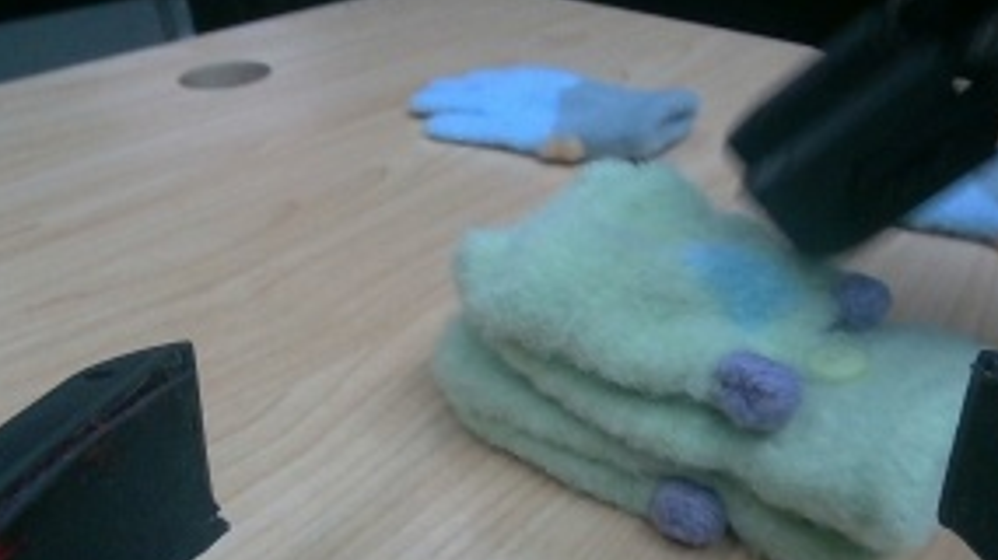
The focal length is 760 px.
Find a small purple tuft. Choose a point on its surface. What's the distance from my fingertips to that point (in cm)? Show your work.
Where the fingertips would meet: at (569, 401), depth ≈ 11.4 cm
Small purple tuft: at (688, 512), depth ≈ 15.4 cm
Ahead = object depth − fingertip depth = 15.4 − 11.4 = 4.0 cm
Right of the fingertips ≈ 2.8 cm
Down from the fingertips ≈ 2.5 cm
Distance = √(ahead² + right² + down²) = √(4.0² + 2.8² + 2.5²) = 5.5 cm
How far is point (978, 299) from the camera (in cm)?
23.1
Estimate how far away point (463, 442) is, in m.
0.185
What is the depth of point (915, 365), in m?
0.147
